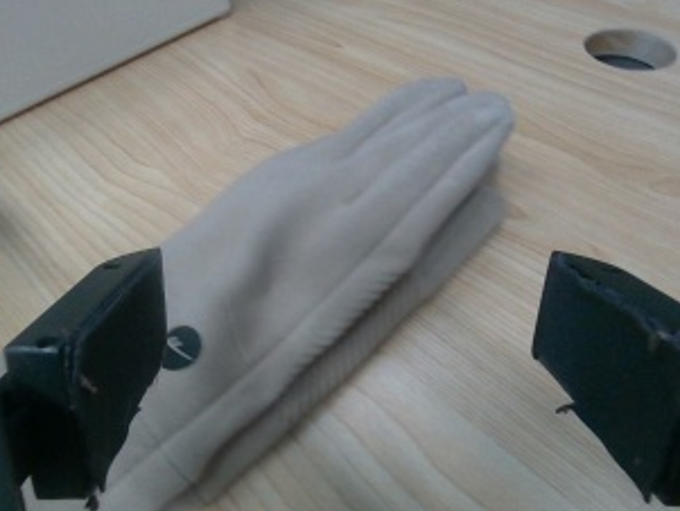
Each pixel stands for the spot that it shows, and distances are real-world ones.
From the spot at (x=480, y=283) to the spot at (x=267, y=283) it is 3.4 in.
Between the spot at (x=534, y=145) and the spot at (x=480, y=283), the greater distance from the camera belongs to the spot at (x=534, y=145).
The depth of the spot at (x=267, y=283) is 6.6 in.
